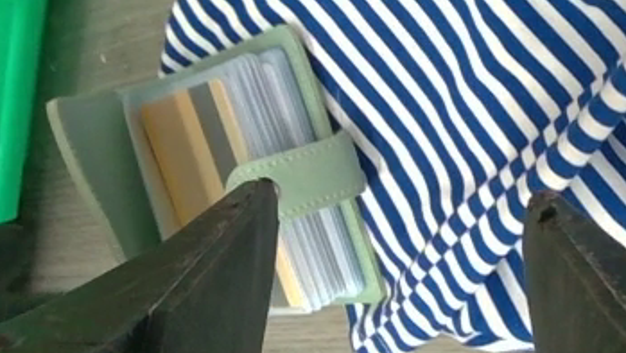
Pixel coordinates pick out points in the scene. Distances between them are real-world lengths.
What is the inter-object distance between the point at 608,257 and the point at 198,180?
201 millimetres

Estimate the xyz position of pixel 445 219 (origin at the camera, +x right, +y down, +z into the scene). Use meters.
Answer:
(0.044, 0.014, 0.252)

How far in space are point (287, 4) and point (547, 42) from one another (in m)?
0.096

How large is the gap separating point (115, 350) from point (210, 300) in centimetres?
2.5

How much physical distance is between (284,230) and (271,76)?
0.175ft

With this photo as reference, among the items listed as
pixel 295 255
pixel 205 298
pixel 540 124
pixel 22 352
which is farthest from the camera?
pixel 295 255

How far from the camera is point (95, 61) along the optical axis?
34.8cm

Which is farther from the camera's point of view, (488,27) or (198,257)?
(488,27)

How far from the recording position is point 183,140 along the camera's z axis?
28.5cm

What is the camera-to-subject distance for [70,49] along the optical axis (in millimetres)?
354

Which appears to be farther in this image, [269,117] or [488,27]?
[269,117]

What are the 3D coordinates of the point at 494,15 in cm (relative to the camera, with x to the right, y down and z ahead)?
(5.4, -4.8, 22.2)

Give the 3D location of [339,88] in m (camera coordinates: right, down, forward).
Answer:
(0.010, -0.030, 0.266)

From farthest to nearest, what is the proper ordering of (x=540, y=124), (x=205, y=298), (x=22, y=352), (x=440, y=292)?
(x=440, y=292) > (x=540, y=124) > (x=205, y=298) > (x=22, y=352)

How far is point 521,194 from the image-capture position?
22.3cm

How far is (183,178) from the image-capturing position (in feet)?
0.950

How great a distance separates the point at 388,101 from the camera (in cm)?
25.7

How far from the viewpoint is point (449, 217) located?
0.251m

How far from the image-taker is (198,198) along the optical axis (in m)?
0.288

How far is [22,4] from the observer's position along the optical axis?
1.030ft

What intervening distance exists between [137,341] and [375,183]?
7.55 inches

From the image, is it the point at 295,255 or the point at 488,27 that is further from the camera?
the point at 295,255

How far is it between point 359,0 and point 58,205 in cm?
20.3
